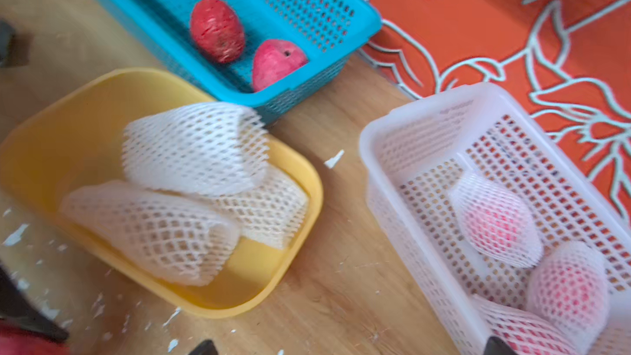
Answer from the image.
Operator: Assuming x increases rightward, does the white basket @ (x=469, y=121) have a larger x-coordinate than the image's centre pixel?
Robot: Yes
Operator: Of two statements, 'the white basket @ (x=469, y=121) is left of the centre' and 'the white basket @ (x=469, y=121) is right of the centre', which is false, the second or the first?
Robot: The first
